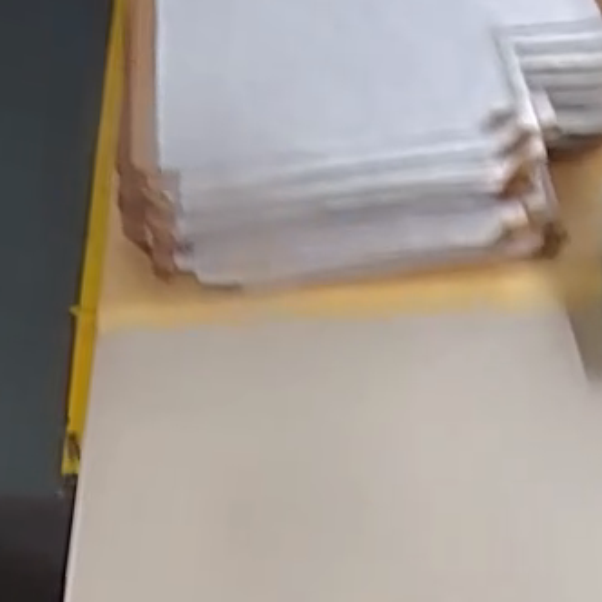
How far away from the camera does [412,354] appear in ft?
1.244

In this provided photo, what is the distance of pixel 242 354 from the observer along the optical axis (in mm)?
389

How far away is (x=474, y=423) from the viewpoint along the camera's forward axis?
360mm

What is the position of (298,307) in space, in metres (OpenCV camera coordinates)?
(-0.001, 0.002, 0.396)

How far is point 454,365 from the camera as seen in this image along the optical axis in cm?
37.5

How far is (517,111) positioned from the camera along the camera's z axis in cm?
36.9

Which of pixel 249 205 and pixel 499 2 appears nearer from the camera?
pixel 249 205

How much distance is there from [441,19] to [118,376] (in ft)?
0.623

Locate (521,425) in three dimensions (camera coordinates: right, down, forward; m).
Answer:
(0.077, 0.043, 0.359)

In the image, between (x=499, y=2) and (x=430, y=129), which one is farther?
(x=499, y=2)

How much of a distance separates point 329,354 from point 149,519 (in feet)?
0.286

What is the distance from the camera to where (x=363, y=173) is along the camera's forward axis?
0.360m

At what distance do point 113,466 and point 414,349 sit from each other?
11.7 cm

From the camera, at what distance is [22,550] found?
0.504 meters

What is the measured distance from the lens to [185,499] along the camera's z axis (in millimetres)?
357

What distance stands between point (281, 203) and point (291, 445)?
8.6cm

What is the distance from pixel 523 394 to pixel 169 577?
137 millimetres

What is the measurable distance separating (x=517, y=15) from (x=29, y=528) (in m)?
0.336

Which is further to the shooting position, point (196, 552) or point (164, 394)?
point (164, 394)

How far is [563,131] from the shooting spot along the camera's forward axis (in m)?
0.412

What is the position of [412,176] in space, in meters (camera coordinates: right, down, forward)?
(0.040, -0.044, 0.358)
